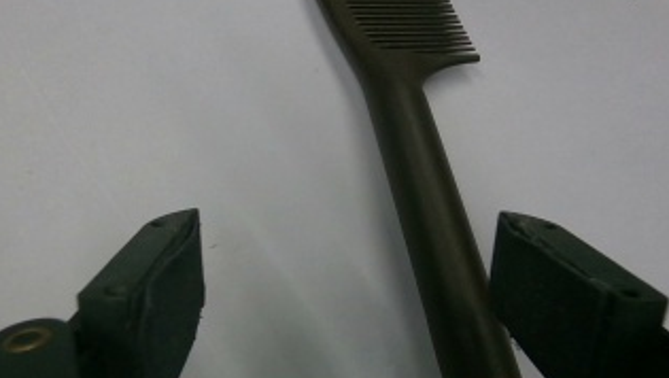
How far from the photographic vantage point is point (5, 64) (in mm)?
146

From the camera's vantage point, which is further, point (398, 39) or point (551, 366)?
point (398, 39)

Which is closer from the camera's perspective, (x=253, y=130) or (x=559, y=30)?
(x=253, y=130)

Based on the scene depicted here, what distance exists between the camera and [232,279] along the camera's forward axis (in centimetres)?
12.9

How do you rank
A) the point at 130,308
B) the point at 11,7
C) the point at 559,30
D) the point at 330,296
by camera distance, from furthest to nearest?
1. the point at 559,30
2. the point at 11,7
3. the point at 330,296
4. the point at 130,308

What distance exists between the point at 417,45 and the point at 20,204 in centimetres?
13.5

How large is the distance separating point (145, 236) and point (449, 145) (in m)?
0.107

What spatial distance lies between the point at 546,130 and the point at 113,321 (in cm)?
15.1

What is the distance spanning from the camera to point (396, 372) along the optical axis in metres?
0.125

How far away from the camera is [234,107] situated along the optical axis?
0.151 m

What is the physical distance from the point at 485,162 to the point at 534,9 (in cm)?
7.4

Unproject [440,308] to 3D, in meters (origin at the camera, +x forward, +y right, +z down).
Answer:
(0.122, 0.028, 0.032)

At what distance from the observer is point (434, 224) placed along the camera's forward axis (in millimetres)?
131

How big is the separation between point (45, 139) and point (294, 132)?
3.03 inches

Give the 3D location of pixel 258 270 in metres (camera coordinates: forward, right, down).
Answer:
(0.131, -0.022, 0.024)

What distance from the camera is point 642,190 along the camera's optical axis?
0.160 meters

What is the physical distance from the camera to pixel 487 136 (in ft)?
0.525

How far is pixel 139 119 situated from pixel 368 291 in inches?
3.52

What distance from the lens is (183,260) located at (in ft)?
0.268

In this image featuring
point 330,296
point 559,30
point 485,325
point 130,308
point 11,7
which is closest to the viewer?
point 130,308

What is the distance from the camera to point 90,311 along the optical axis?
62 millimetres

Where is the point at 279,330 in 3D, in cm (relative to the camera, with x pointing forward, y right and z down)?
(12.5, -1.5, 3.9)

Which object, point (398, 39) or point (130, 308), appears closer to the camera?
point (130, 308)
